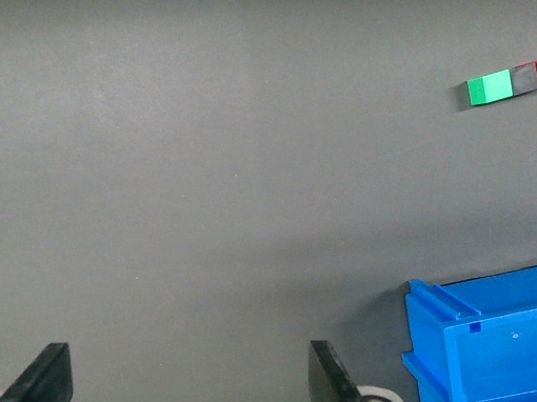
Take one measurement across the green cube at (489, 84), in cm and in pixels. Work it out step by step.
True size: about 3.6 cm
Edges: (486, 74), (494, 101)
Size in pixels = sqrt((494 - 486)^2 + (101 - 74)^2) = 28 px
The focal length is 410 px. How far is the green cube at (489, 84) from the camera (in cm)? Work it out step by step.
Depth = focal length * true size / size in pixels = 410 * 3.6 / 28 = 52.7 cm
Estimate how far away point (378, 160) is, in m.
0.579
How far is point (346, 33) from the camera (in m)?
0.553
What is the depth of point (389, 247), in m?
0.599
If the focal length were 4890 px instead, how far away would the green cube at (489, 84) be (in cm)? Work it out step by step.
Depth = focal length * true size / size in pixels = 4890 * 3.6 / 28 = 628.7 cm
